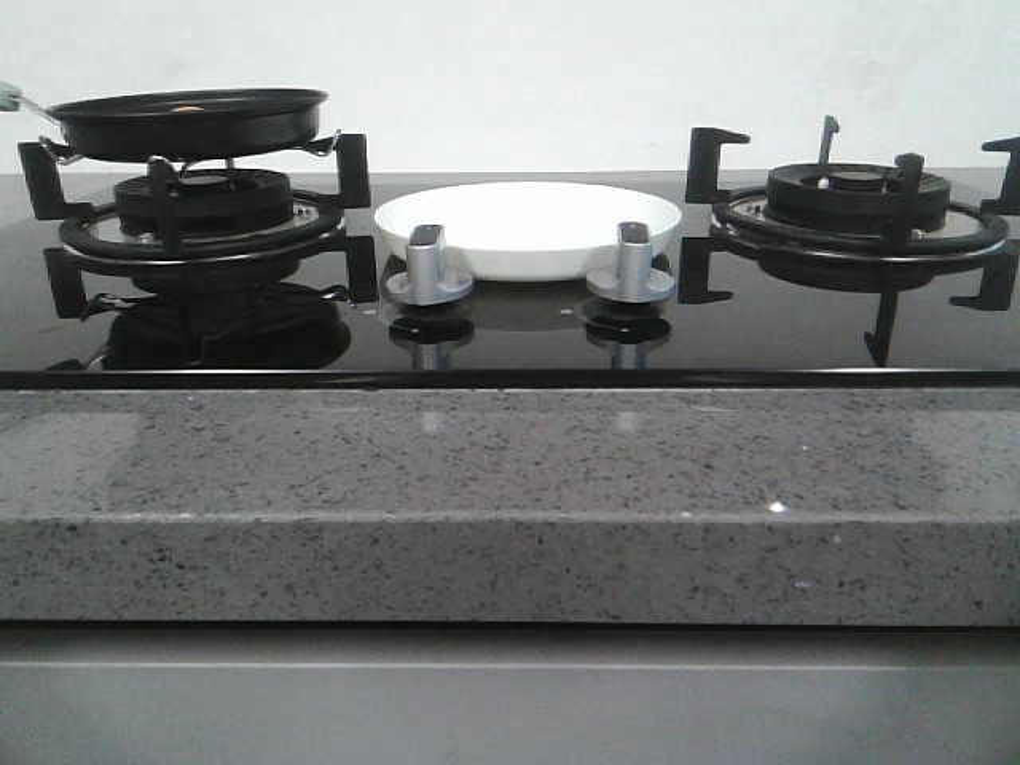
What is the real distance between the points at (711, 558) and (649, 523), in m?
0.023
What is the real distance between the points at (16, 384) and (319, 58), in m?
0.535
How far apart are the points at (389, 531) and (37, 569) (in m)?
0.110
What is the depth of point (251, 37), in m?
0.747
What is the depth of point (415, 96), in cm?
76.4
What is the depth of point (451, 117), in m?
0.770
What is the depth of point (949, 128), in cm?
76.3
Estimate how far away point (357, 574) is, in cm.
23.9
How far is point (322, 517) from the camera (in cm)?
23.2
